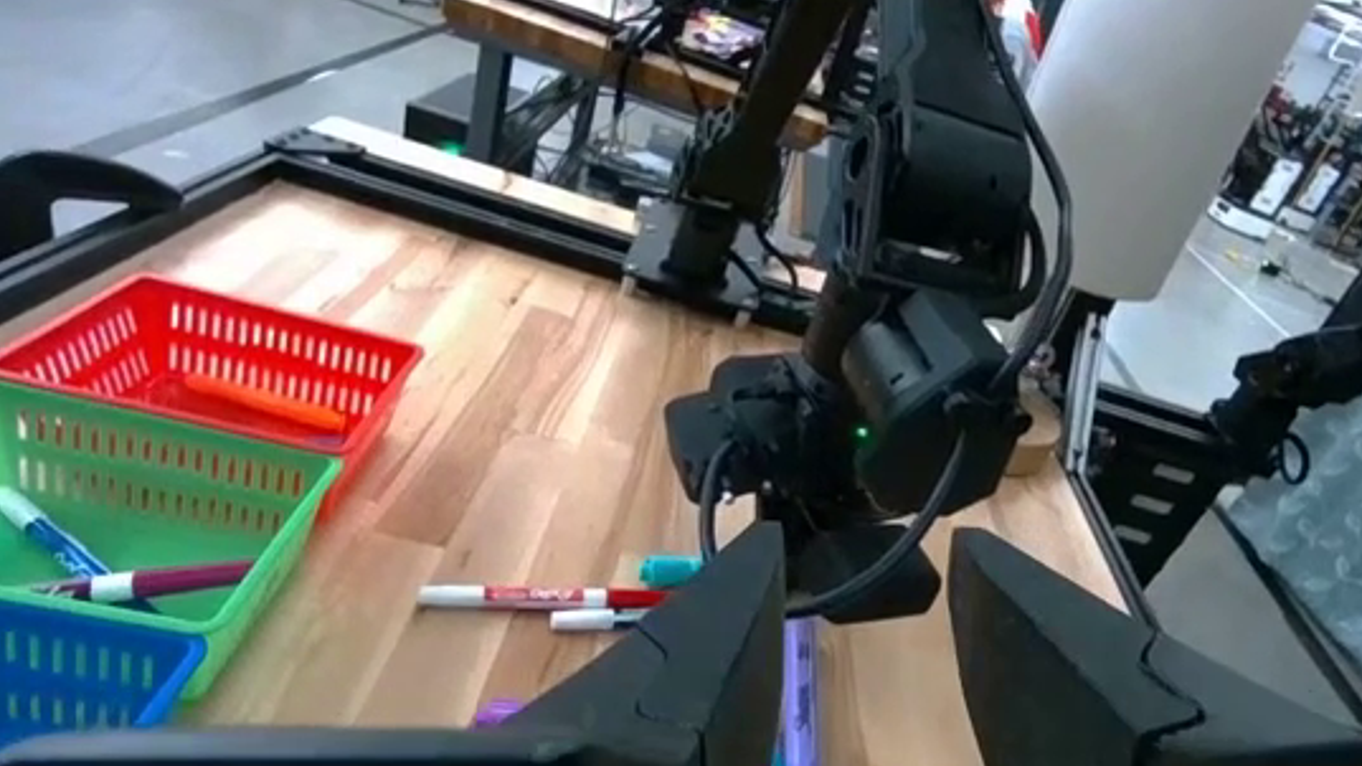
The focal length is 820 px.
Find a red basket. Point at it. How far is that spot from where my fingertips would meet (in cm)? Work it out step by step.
Where the fingertips would meet: pixel (883, 568), depth ≈ 11.0 cm
Red basket: pixel (161, 331), depth ≈ 45.2 cm
Forward = object depth - fingertip depth = 45.2 - 11.0 = 34.2 cm
Right of the fingertips ≈ -37.0 cm
Down from the fingertips ≈ -7.2 cm
Distance = sqrt(forward^2 + right^2 + down^2) = sqrt(34.2^2 + (-37.0)^2 + (-7.2)^2) = 50.9 cm
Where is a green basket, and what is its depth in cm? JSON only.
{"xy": [173, 493], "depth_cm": 37.9}
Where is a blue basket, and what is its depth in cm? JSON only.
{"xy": [87, 673], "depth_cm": 28.7}
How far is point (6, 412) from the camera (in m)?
0.35
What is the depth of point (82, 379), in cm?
40.8
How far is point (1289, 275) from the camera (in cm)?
463.7
